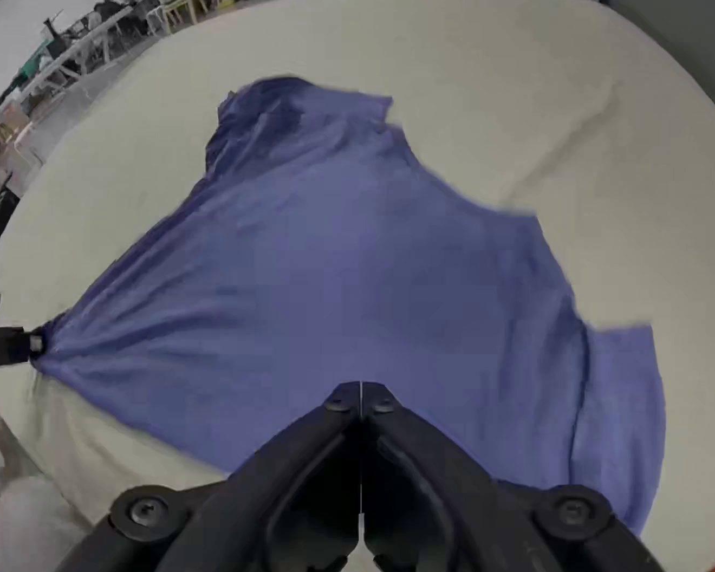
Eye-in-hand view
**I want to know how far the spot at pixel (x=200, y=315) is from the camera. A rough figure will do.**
0.28 m.

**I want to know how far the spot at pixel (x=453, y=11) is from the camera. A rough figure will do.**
0.51 m.

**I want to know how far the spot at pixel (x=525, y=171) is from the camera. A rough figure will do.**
0.29 m.

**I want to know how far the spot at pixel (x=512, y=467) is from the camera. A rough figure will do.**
0.19 m.

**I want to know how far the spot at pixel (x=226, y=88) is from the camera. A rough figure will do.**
0.48 m.

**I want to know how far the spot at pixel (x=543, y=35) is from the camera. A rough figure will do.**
0.42 m.

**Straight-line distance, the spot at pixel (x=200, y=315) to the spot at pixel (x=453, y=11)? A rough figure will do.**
0.81 m.

